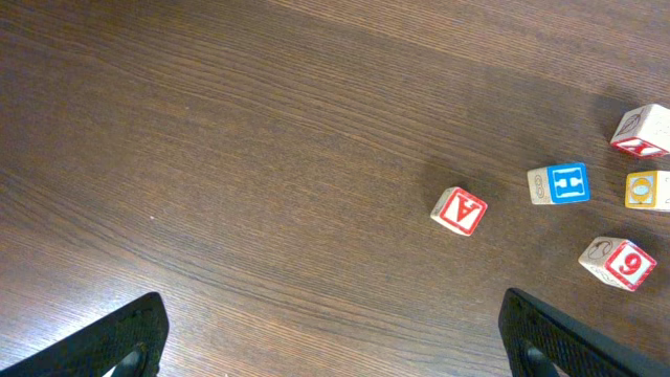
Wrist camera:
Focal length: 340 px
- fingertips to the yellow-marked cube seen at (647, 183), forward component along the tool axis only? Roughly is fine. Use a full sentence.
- The along-axis distance from the fingertips to the yellow-marked cube seen at (647, 183) works out to 176 millimeters.
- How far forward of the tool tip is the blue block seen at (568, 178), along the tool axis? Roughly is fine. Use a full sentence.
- The forward offset of the blue block seen at (568, 178) from the gripper's fingertips along the gripper's pointing direction is 174 millimeters.
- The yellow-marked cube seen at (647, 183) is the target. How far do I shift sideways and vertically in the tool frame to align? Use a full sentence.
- In the gripper frame, pointing the fingers straight at the yellow-marked cube seen at (647, 183) calls for a shift of 252 millimeters to the right and 43 millimeters down.
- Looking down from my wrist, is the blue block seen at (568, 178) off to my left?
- nope
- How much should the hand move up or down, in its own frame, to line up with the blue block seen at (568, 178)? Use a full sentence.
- For the arm to point straight at the blue block seen at (568, 178), its up/down shift in the gripper's own frame is 37 millimeters down.
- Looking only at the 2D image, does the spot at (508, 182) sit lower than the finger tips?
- Nope.
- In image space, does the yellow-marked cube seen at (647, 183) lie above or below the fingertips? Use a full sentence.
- The yellow-marked cube seen at (647, 183) appears above the fingertips in the image.
